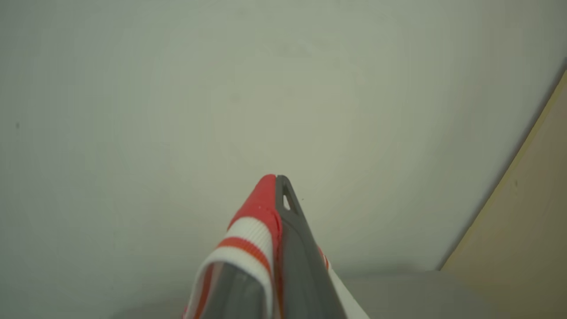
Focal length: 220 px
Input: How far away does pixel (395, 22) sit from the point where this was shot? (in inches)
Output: 15.1 in, roughly.
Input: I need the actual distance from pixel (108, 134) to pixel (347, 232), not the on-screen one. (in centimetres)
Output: Around 59.5 cm, point to point.
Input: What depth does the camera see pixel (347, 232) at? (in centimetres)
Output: Approximately 61.3 cm.
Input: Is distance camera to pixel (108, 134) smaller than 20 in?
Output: Yes.
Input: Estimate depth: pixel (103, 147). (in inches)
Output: It's 14.4 in away.
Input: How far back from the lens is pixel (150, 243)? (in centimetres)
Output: Around 47.8 cm.
